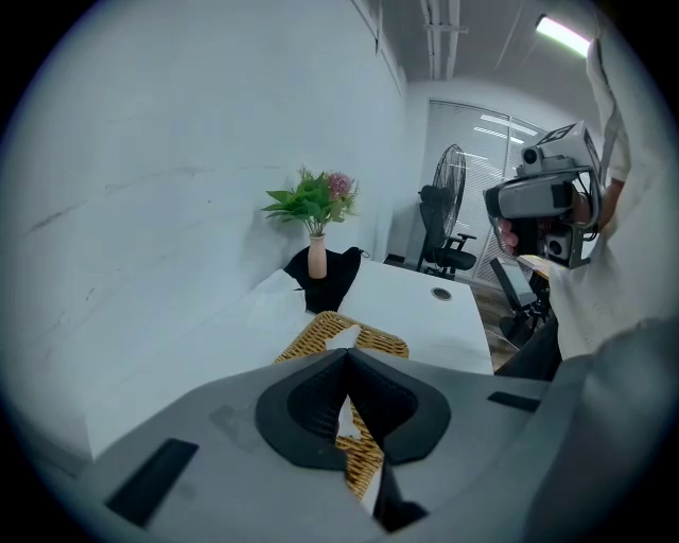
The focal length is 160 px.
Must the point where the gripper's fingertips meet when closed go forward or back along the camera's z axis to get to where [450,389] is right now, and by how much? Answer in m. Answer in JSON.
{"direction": "back", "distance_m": 0.063}

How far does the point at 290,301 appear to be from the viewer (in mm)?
352

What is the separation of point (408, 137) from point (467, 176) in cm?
93.6

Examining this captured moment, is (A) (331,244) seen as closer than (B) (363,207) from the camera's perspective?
Yes

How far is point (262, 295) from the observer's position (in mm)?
370

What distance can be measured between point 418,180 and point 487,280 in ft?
5.932

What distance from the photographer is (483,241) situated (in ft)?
5.899

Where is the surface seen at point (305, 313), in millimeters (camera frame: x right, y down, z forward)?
(-81, 96, 349)

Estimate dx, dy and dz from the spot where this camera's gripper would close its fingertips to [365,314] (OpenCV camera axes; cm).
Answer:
(4.8, 4.9, 25.3)

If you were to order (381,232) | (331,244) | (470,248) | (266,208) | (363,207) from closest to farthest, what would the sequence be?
1. (266,208)
2. (331,244)
3. (363,207)
4. (381,232)
5. (470,248)

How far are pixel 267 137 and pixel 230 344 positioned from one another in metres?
0.483

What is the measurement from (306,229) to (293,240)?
2.86 inches

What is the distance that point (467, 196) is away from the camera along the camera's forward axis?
1706 mm

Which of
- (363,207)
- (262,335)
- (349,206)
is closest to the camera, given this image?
(262,335)

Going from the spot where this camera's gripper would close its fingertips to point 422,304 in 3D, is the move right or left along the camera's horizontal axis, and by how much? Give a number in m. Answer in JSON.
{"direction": "right", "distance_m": 0.208}

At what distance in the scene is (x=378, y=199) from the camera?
50.84 inches

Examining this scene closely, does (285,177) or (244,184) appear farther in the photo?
(285,177)

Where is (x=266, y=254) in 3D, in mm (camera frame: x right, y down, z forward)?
(-211, -48, 430)

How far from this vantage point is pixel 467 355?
9.93 inches

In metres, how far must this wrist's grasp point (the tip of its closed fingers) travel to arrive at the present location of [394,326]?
0.257

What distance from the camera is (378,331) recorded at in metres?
0.198

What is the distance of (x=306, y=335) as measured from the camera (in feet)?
0.628

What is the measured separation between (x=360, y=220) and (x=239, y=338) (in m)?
0.946

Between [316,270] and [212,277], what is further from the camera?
[316,270]

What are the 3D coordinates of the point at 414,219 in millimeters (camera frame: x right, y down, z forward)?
(1042, -739, 2111)

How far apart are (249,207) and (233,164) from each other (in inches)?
4.13

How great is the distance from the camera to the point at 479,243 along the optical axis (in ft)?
6.020
